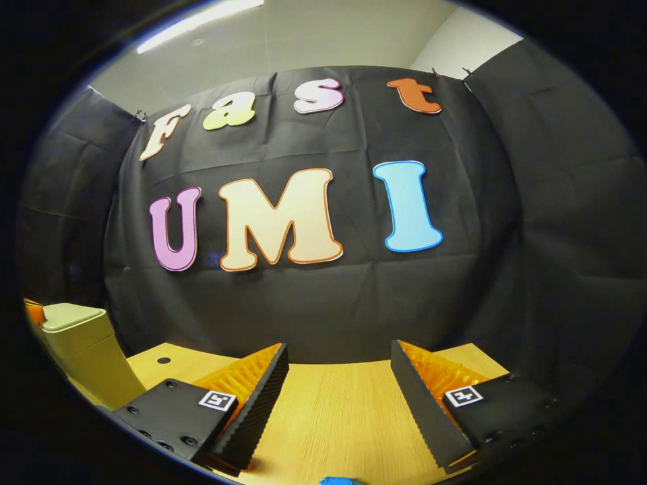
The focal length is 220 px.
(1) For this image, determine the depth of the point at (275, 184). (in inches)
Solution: 22.8 inches
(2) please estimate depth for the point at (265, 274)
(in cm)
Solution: 56.1 centimeters
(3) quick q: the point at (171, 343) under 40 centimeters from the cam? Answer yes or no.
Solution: no
